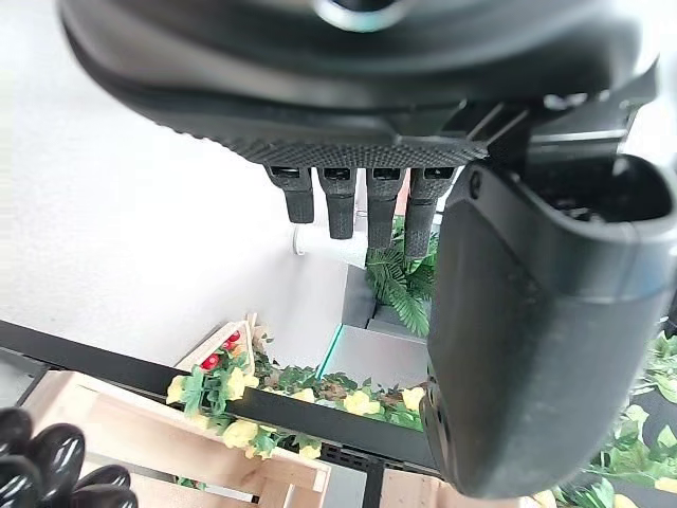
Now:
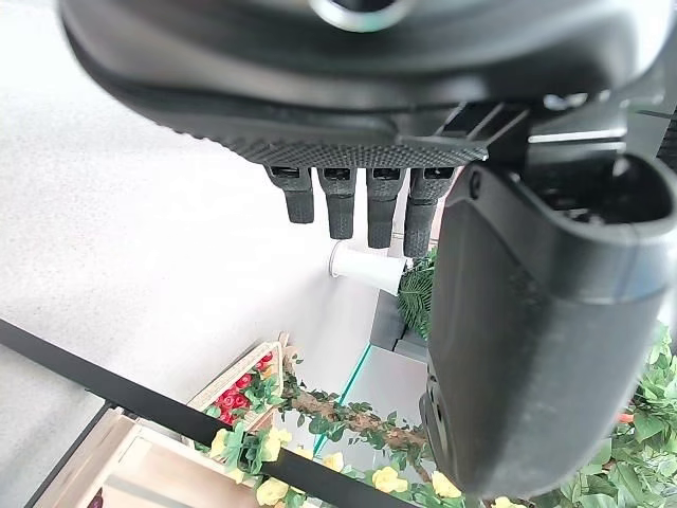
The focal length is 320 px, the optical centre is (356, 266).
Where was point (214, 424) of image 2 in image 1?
[168, 373]
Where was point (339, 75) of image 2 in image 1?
on the gripper
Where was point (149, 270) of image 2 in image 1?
[88, 242]
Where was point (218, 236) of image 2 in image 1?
[166, 207]
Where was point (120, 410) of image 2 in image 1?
[59, 370]
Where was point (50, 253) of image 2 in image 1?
out of view
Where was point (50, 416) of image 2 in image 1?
out of view
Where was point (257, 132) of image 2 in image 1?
on the gripper
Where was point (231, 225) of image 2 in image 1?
[179, 196]
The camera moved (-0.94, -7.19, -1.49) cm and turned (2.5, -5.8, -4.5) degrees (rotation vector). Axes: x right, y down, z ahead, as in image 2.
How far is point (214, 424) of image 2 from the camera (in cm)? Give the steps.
In image 1: (168, 373)
Lens distortion: small
Corrected for the turn = (168, 373) rotated by (-2.5, 5.8, 4.5) degrees = (199, 369)
Parallax in y = 369 - 424 = -55 px
Pixels from centre = 369 - 266 = 103 px
Depth = (focal length * move down - pixels from centre * move ahead) / parallax = (320 * (-7.19) - 103 * (-1.49)) / (-55) = (-2300.8 - (-153.47)) / (-55) = -2147.33 / (-55) = 39.0 cm
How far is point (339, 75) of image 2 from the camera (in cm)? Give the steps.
In image 1: it moves with the camera, so can't triangulate
Estimated depth ~ 4.6 cm
